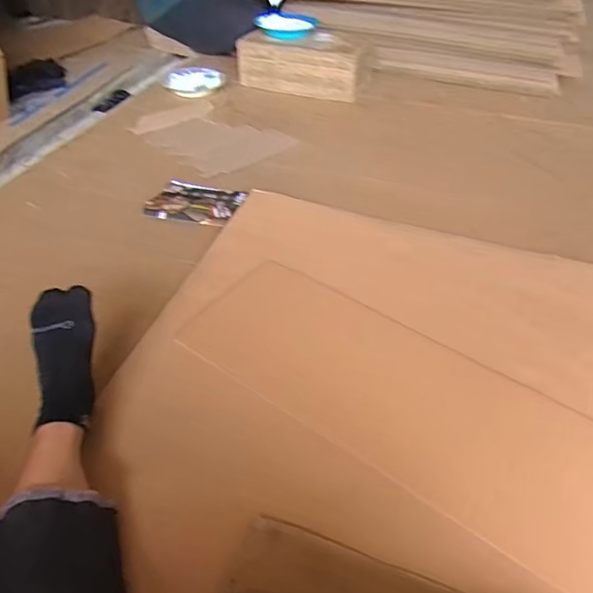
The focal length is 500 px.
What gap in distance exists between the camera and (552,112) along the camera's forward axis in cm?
154.0

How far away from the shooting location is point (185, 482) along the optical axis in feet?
2.312

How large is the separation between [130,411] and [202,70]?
1.290 metres

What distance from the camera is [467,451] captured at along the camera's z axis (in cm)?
75.0

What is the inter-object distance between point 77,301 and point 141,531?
0.303 metres

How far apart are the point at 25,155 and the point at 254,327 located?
931mm

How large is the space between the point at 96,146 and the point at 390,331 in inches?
37.10

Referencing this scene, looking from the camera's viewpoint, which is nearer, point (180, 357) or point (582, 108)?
point (180, 357)

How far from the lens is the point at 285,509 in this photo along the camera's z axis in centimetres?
70.5

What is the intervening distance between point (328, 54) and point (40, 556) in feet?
4.839

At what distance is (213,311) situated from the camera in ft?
2.869

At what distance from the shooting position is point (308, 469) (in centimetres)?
76.2

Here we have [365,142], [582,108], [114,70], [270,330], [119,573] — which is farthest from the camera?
[114,70]

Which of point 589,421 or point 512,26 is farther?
point 512,26

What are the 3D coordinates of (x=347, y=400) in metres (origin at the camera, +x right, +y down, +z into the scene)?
(0.084, 0.171, 0.824)

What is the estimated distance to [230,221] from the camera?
1.055 m

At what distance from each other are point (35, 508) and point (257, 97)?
134.7 centimetres

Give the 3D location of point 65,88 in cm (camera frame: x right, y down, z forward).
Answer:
(-72.1, -65.1, 156.7)

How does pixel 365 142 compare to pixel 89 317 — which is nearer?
pixel 89 317

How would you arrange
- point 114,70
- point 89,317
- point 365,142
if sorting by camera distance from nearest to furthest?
point 89,317
point 365,142
point 114,70

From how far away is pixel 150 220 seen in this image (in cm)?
106.4

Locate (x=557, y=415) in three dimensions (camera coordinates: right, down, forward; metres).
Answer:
(0.387, 0.177, 0.743)

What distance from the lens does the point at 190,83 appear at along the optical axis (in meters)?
1.595
